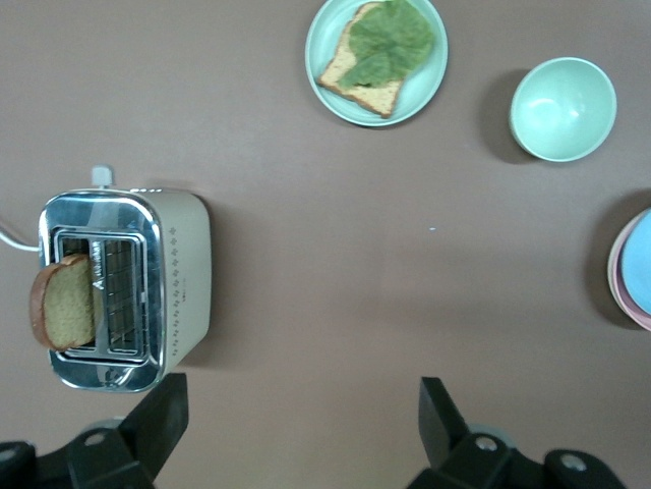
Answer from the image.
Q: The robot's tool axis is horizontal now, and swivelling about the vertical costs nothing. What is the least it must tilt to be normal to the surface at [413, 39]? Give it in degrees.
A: 86 degrees
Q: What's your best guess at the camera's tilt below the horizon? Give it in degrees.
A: 82 degrees
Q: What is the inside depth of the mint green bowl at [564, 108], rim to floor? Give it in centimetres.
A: 3.2 cm
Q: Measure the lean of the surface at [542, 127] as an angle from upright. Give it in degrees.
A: 87 degrees
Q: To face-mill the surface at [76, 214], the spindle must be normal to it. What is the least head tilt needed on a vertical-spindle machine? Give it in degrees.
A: 2 degrees
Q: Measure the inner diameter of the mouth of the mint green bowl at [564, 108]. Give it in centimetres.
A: 12.8 cm
